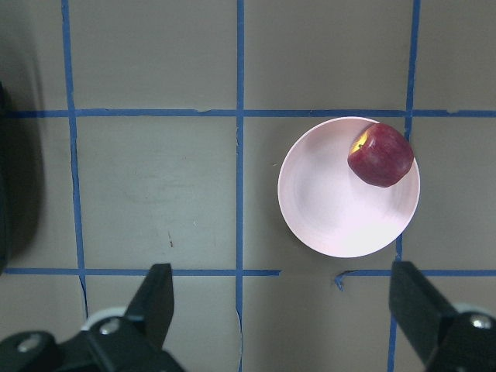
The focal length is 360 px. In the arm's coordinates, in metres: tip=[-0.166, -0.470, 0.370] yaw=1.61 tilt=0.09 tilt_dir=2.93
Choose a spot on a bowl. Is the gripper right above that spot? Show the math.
Bowl: pixel (343, 216)
Going straight down, the gripper lands at: (262, 180)
Offset right in the picture ≈ 0.117 m
Offset up in the picture ≈ -0.055 m
Picture right, in the arm's axes = (cos(yaw), sin(yaw)) = (cos(1.61), sin(1.61)) = (-0.039, 0.999)
Picture up, in the arm's axes = (-sin(yaw), cos(yaw)) = (-0.999, -0.039)
Move = offset right × picture right + offset up × picture up = 0.117 × (-0.039, 0.999) + (-0.055) × (-0.999, -0.039) = (0.050, 0.119) m
Goal = tip + move = (-0.166, -0.470) + (0.050, 0.119) = (-0.116, -0.351) m
Length of the move = √(0.050² + 0.119²) = 0.129 m
Lined up (within 0.02 m)? 0.129 ≥ 0.02, so no
